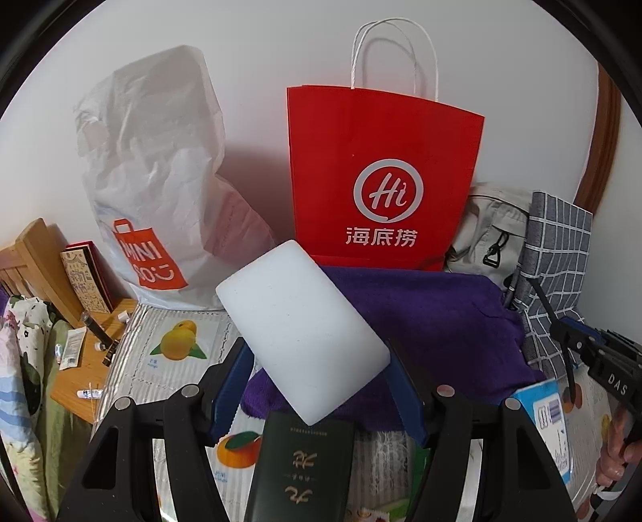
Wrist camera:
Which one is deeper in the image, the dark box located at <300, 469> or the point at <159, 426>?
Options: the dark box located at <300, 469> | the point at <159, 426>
the dark box located at <300, 469>

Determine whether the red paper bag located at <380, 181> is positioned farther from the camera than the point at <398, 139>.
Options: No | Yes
Yes

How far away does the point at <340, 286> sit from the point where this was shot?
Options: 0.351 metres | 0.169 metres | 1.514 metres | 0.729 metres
0.351 metres

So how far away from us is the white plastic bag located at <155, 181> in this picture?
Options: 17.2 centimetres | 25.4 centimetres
17.2 centimetres

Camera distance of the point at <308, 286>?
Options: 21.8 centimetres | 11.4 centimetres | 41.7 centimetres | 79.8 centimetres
11.4 centimetres

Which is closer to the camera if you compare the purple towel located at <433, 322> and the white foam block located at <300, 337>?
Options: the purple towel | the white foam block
the white foam block

